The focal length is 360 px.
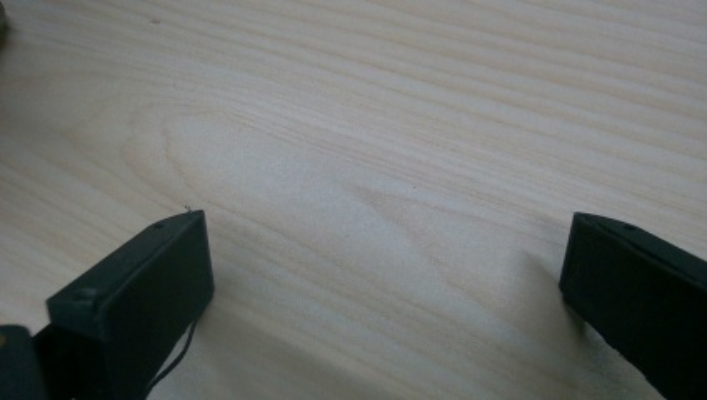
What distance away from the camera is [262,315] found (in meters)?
0.094

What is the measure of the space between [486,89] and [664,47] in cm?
7.5

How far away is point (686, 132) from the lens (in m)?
0.120

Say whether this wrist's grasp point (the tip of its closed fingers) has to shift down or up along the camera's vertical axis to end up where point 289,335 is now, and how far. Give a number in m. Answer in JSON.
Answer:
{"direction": "down", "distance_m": 0.028}

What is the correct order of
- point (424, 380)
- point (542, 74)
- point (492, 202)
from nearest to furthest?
point (424, 380) → point (492, 202) → point (542, 74)

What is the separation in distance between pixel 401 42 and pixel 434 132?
0.044 m

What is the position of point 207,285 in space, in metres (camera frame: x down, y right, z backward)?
(0.020, -0.034, -0.084)

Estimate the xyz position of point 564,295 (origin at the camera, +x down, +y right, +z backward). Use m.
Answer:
(0.025, 0.056, -0.095)

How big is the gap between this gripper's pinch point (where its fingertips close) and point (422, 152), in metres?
0.026

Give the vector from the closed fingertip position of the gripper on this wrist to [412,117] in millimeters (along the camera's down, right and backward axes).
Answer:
(-34, 11, -11)

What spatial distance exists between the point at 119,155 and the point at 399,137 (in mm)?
91

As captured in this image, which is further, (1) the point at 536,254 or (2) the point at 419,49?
(2) the point at 419,49

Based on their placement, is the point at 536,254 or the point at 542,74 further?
the point at 542,74

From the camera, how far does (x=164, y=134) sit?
0.120 m

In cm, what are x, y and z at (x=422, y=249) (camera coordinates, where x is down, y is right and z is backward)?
(1.4, 2.0, -10.2)

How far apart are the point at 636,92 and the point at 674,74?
0.062 ft

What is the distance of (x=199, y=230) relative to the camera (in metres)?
0.076

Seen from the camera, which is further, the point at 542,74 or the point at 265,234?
the point at 542,74

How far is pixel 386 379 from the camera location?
0.087m

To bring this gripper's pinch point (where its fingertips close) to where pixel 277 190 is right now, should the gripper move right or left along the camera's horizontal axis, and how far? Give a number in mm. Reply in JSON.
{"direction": "left", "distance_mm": 32}

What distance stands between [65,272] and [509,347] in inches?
4.71

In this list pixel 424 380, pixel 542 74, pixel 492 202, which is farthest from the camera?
pixel 542 74

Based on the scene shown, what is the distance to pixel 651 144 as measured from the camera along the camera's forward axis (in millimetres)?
118

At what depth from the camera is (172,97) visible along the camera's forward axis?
12.7 cm

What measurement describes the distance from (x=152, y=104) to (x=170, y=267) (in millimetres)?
83

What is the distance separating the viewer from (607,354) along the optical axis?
8.9 cm

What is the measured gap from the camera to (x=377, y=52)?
0.137 metres
